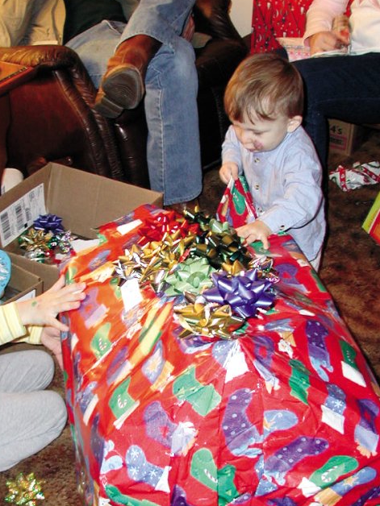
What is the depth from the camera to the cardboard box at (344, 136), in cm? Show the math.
Edge pixels: (345, 122), (345, 156)
True size parallel to the image plane ~ 13.6 cm
Size in the image = 156 - 122 = 34 px
Focal length ~ 730 px
Depth = focal length * true size / size in the image = 730 * 13.6 / 34 = 292.0 cm
